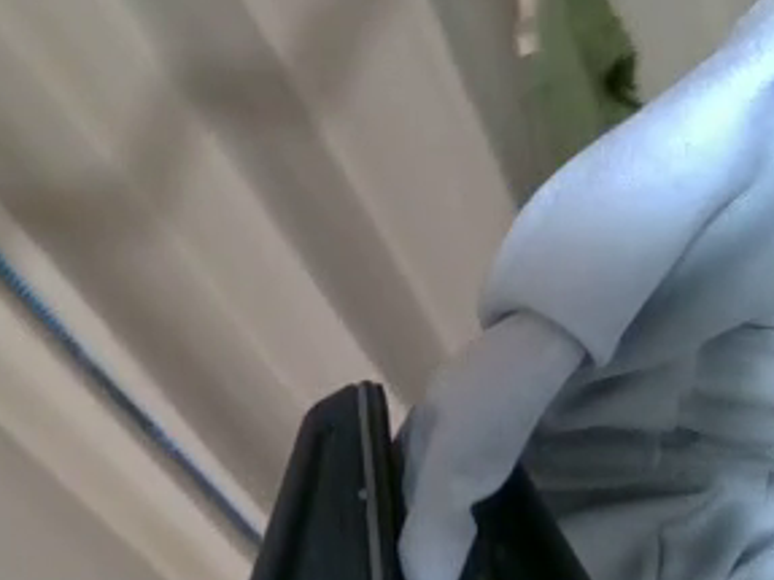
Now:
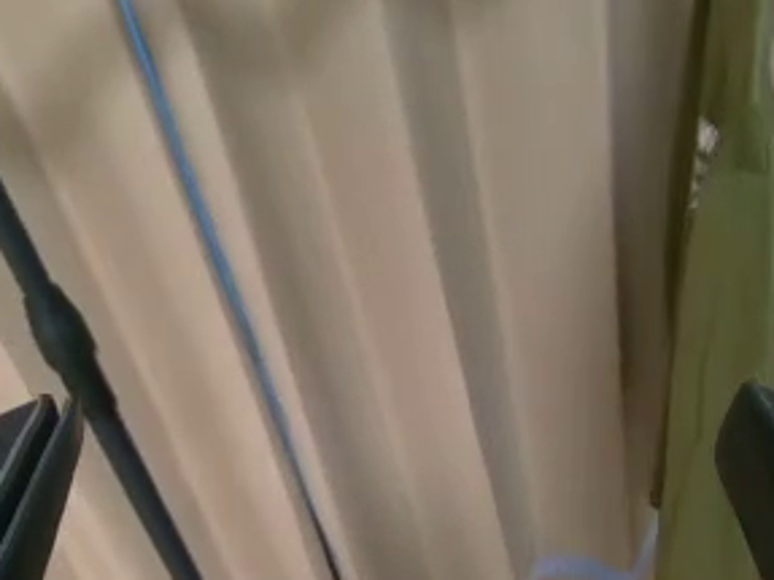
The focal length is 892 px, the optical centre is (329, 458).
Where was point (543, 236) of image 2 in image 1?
[477, 298]
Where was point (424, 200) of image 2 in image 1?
[337, 308]
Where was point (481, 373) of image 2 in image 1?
hidden
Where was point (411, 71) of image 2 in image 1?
[281, 192]
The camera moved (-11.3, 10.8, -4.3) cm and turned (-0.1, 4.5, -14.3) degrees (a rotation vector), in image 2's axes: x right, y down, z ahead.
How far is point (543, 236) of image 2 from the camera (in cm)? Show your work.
Same point in image 1: (477, 298)
Lens distortion: small
Corrected for the turn = (477, 298) rotated by (0.1, -4.5, 14.3) degrees = (441, 331)
Parallax in x = 441 − 543 = -102 px
Pixels from centre = 441 − 329 = 112 px
Depth = (focal length × move right − pixels from centre × move ahead) ÷ parallax = (892 × (-11.3) − 112 × (-4.3)) ÷ (-102) = (-10079.6 − (-481.6)) ÷ (-102) = -9598 ÷ (-102) = 94.1 cm
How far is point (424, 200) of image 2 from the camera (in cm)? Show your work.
Same point in image 1: (337, 308)
Lens distortion: small
Corrected for the turn = (337, 308) rotated by (0.1, -4.5, 14.3) degrees = (305, 304)
Parallax in x = 305 − 424 = -119 px
Pixels from centre = 305 − 329 = -24 px
Depth = (focal length × move right − pixels from centre × move ahead) ÷ parallax = (892 × (-11.3) − (-24) × (-4.3)) ÷ (-119) = (-10079.6 − 103.2) ÷ (-119) = -10182.8 ÷ (-119) = 85.6 cm
